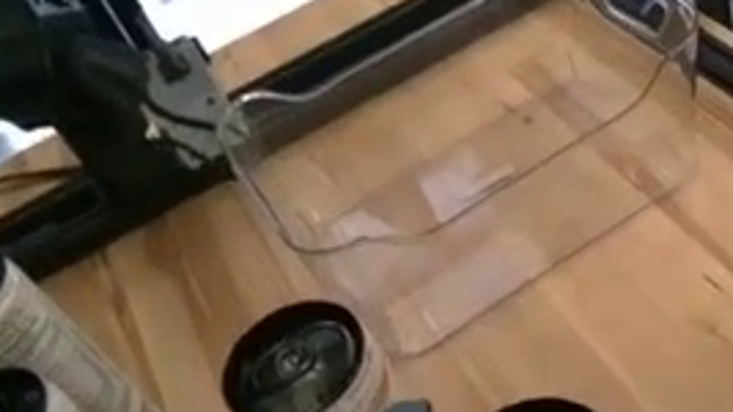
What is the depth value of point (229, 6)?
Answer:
~281.6 centimetres
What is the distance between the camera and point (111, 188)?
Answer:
~68.1 centimetres
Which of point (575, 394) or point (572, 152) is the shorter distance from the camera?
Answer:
point (575, 394)
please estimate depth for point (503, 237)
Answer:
~55.0 centimetres
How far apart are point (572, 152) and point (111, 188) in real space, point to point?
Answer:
~33.1 centimetres
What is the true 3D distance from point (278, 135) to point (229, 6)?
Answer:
~220.4 centimetres
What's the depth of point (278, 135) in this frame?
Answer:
~70.3 centimetres
